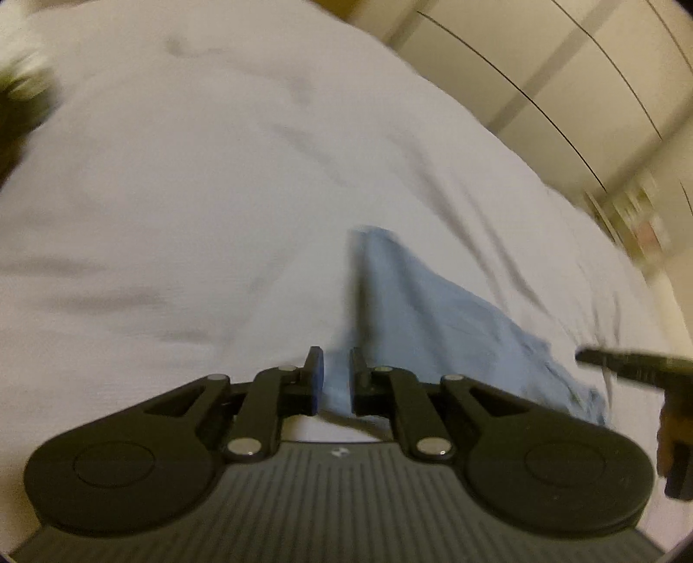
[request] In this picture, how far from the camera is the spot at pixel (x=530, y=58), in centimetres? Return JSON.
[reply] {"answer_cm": 135.9}
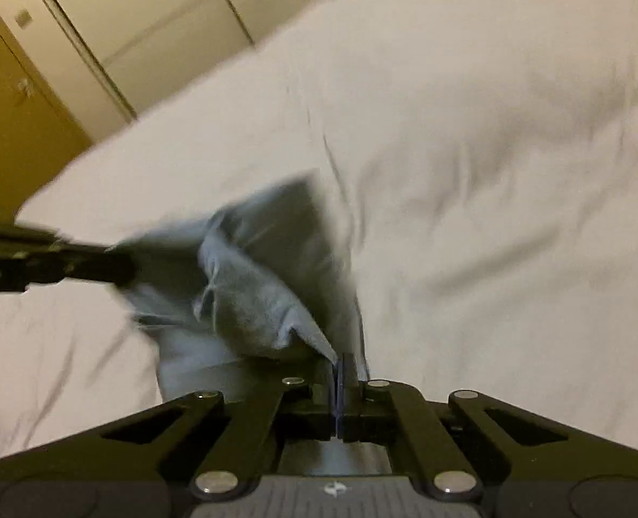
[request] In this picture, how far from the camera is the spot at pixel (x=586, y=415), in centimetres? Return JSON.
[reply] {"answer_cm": 20.3}
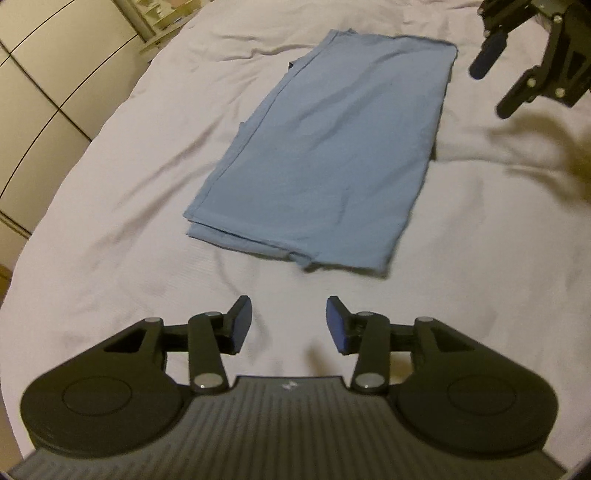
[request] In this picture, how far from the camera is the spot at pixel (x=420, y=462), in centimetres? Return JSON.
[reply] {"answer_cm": 3.4}
